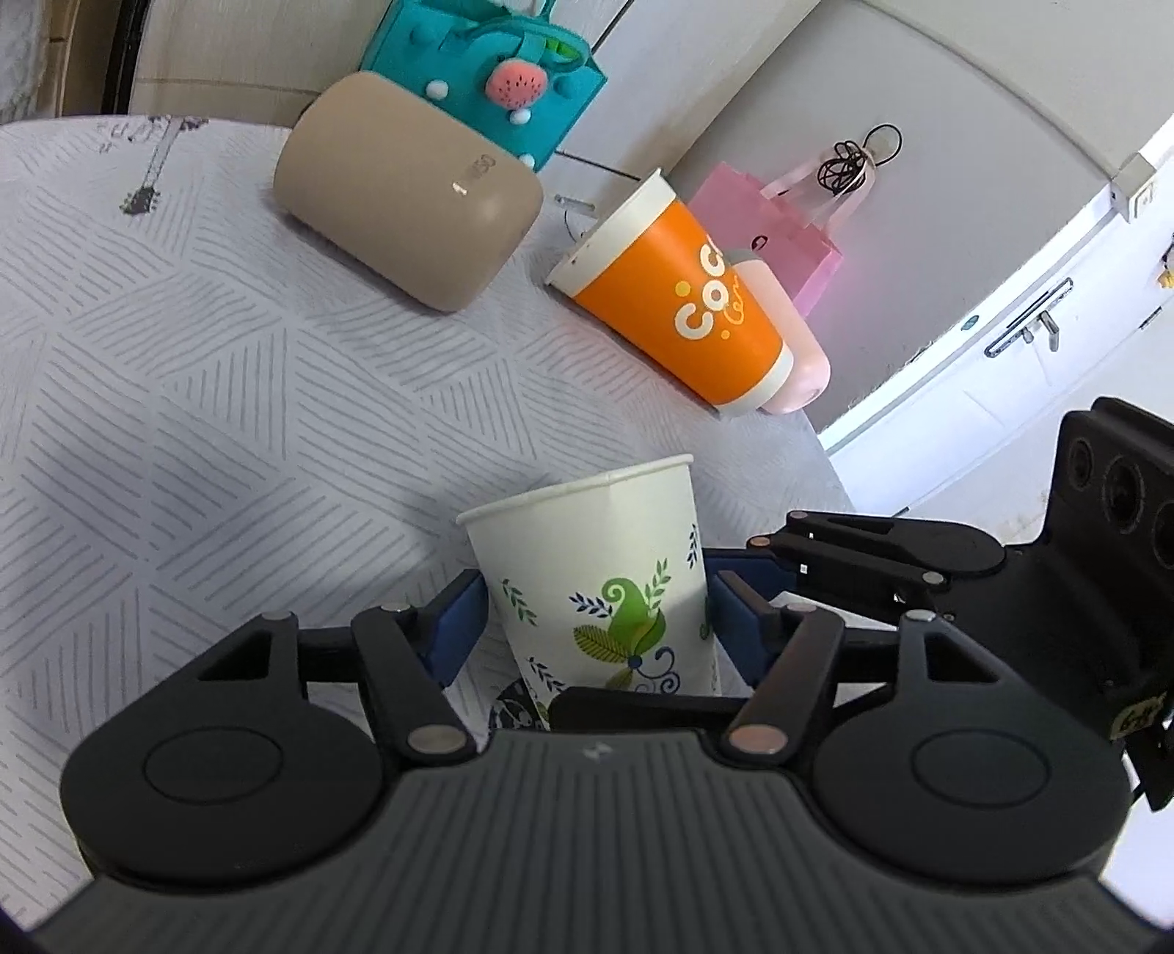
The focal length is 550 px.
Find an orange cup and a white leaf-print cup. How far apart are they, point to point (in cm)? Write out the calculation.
Orange cup: pixel (683, 309), depth ~ 27.3 cm
White leaf-print cup: pixel (595, 580), depth ~ 11.9 cm
Offset in the image plane ~ 11.3 cm
Depth offset = 27.3 - 11.9 = 15.4 cm
Straight-line distance = sqrt(offset in the image plane**2 + depth offset**2) = sqrt(11.3**2 + 15.4**2) = 19.1 cm
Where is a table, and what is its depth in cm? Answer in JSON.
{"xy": [221, 412], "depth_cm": 15.0}
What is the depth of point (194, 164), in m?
0.186
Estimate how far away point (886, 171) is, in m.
0.732
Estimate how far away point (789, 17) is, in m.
0.768
